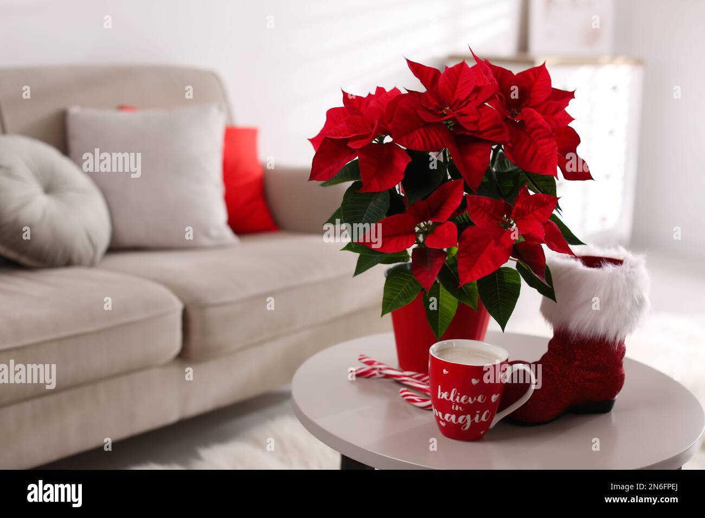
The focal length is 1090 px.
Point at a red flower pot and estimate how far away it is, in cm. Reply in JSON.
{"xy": [425, 337], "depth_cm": 152.5}
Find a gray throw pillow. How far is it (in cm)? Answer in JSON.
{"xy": [156, 173], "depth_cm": 228.5}
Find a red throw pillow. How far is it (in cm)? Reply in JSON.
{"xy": [242, 181], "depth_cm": 253.5}
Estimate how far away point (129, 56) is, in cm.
266.4
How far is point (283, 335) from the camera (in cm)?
217.9
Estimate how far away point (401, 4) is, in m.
3.464
